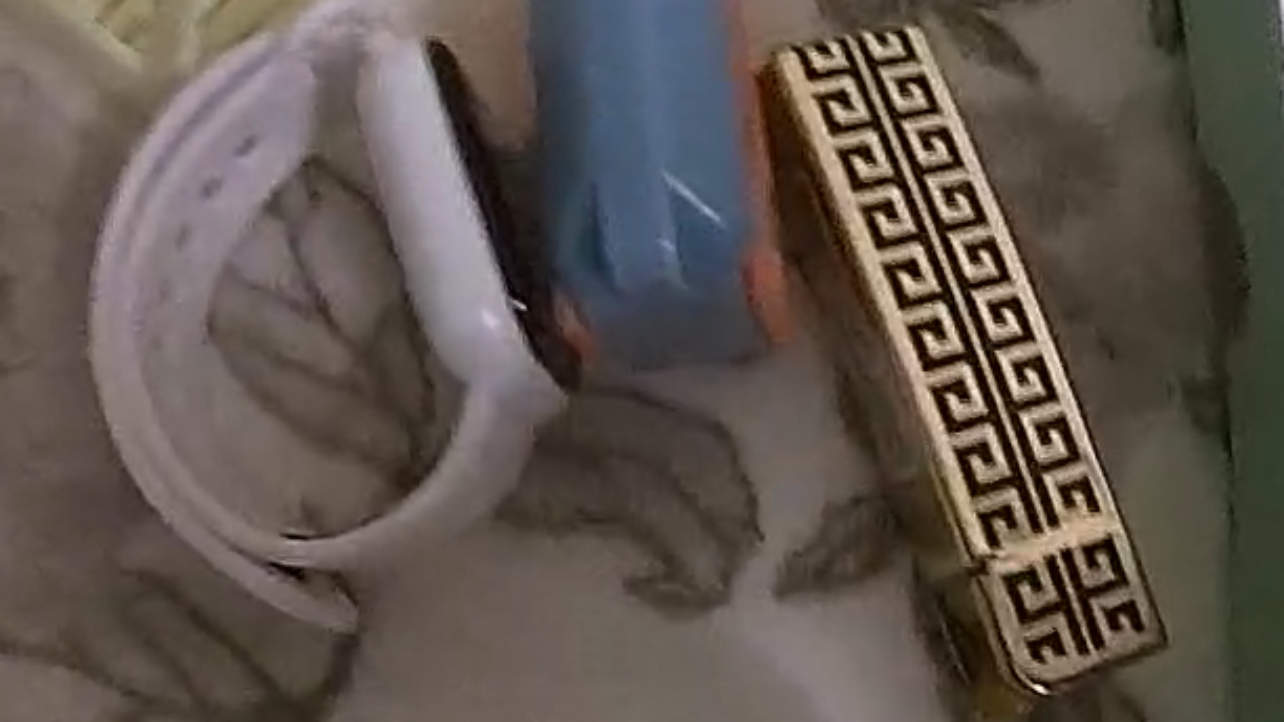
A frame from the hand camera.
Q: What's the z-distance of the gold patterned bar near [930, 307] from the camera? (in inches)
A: 5.4 in
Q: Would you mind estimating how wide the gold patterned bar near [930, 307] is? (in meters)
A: 0.023 m
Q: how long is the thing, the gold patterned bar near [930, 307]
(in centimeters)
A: 7.7 cm
